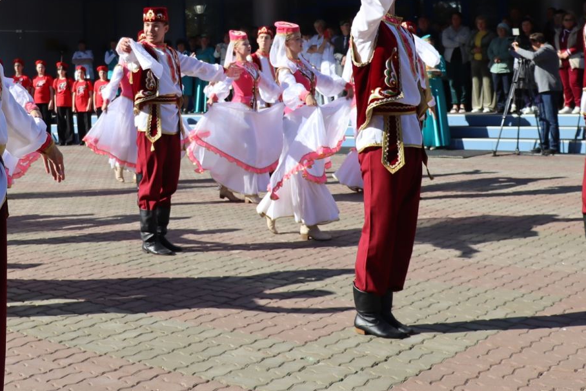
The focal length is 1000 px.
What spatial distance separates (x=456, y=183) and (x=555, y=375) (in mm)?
8747

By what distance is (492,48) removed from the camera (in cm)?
1983

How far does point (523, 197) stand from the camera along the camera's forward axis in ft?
41.3

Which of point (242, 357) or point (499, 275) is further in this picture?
point (499, 275)

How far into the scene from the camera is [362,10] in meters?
6.08

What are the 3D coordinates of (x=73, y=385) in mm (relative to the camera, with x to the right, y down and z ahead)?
(-1169, 1011, 5323)

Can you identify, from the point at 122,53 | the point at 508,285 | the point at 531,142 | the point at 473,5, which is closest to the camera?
the point at 508,285

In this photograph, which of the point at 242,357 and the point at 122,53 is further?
the point at 122,53

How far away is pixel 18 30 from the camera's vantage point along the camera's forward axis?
95.1 ft

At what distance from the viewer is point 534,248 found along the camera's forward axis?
9287mm

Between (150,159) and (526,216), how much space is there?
427 cm

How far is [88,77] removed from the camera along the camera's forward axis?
25.3 meters

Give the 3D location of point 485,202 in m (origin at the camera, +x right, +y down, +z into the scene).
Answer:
(2.26, 0.07, 12.28)

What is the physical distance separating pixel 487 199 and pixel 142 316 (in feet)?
21.8

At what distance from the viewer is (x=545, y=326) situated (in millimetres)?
6565

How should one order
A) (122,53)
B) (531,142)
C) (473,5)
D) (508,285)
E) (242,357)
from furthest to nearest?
(473,5), (531,142), (122,53), (508,285), (242,357)

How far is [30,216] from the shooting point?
12.4 metres

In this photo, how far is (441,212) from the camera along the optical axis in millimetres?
11569

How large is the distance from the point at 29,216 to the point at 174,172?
3.91m

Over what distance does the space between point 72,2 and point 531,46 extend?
1651 centimetres

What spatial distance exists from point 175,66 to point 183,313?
3.23 meters

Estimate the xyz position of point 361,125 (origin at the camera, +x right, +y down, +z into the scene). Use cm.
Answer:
(42, -44, 635)

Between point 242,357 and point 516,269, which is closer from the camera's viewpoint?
point 242,357
